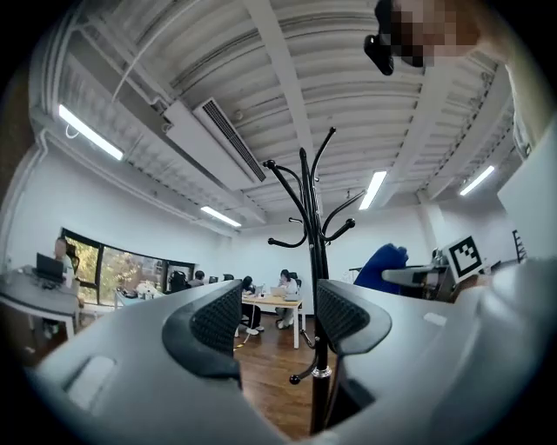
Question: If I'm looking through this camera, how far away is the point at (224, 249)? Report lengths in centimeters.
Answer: ~419.2 centimeters

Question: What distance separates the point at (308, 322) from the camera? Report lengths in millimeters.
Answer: ~2491 millimeters

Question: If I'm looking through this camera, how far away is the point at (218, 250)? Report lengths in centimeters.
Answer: ~428.7 centimeters

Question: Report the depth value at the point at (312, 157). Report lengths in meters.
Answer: ~1.663 meters

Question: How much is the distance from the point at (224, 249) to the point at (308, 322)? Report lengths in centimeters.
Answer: ~329.7 centimeters

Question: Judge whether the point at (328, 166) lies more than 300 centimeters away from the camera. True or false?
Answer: false

